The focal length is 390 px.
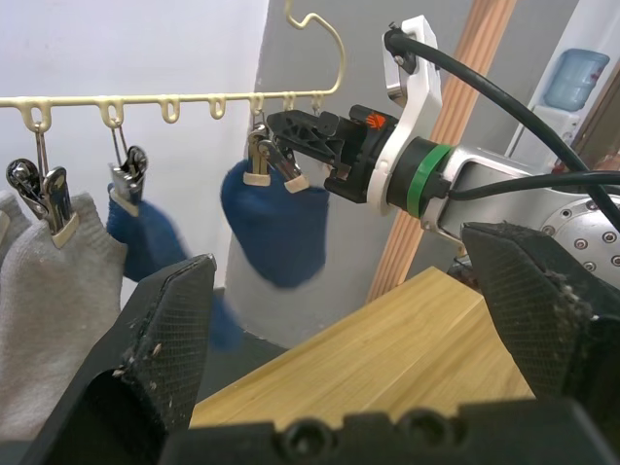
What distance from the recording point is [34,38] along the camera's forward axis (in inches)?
27.81

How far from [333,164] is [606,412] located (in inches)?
7.64

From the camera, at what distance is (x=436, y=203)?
0.715 ft

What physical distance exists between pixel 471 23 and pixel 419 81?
0.28 metres

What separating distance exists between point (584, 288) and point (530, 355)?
0.02 m

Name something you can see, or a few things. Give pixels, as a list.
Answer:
- blue sock (275,222)
- clip (259,160)

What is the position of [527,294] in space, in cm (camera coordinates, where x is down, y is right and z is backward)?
(1.2, 4.4, -7.7)

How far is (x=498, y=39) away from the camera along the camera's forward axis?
17.86 inches

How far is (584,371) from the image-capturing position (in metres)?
0.06

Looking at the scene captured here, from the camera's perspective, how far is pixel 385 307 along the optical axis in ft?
1.79

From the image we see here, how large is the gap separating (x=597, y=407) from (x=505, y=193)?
0.506ft

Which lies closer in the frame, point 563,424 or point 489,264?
point 563,424

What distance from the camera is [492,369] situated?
0.49m

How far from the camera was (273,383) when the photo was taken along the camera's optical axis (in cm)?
38.2

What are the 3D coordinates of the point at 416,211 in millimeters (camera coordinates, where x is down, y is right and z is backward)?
(-13, 62, -224)

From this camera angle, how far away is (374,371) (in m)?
0.43

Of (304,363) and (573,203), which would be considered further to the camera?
(304,363)

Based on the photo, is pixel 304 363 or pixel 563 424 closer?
pixel 563 424
